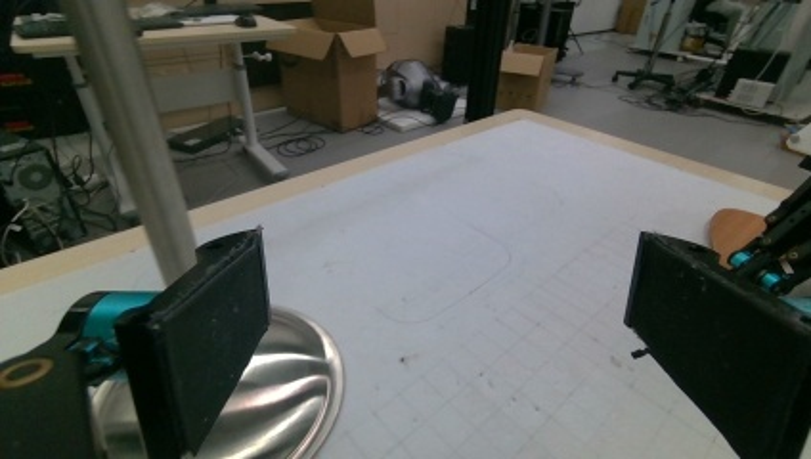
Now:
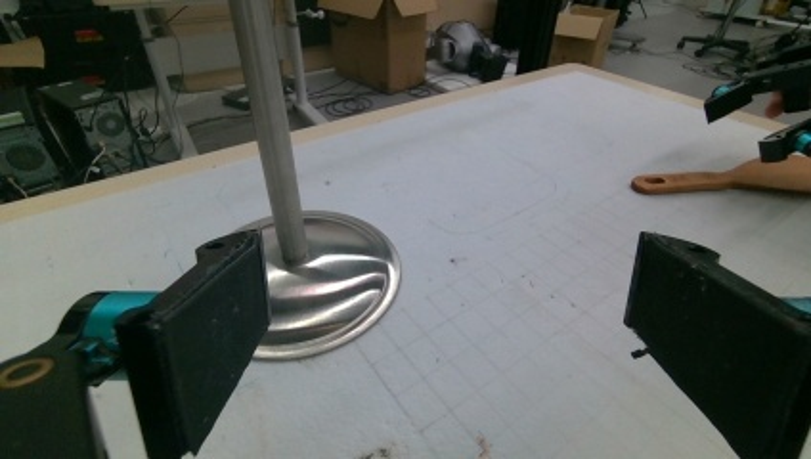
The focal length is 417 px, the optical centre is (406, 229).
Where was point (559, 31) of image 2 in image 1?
[504, 68]
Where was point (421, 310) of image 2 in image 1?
[368, 432]
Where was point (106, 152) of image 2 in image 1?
[29, 207]
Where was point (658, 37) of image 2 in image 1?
[595, 71]
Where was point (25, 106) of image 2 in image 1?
out of view
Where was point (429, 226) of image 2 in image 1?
[376, 316]
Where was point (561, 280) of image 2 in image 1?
[522, 375]
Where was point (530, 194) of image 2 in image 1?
[484, 266]
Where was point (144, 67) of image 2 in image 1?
[78, 111]
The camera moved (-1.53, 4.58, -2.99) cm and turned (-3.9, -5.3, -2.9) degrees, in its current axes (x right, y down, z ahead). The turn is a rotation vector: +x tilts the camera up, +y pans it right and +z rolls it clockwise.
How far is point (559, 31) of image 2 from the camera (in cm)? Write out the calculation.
In image 1: (504, 68)
Lens distortion: small
With the camera's turn undone = (504, 68) rotated by (3.9, 5.3, 2.9) degrees = (559, 36)
Shift in y = 36 - 31 = 5 px, too small to triangulate
Estimated depth ≈ 238.4 cm
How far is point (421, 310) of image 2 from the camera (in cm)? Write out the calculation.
In image 1: (368, 432)
Lens distortion: small
With the camera's turn undone = (368, 432) rotated by (3.9, 5.3, 2.9) degrees = (398, 396)
Shift in y = 396 - 310 = 86 px
Pixels from centre = 396 - 229 = 167 px
Depth = (focal length * move down - pixels from centre * move ahead) / shift = (417 * 4.58 - 167 * (-2.99)) / 86 = (1909.86 - (-499.33)) / 86 = 2409.19 / 86 = 28.0 cm
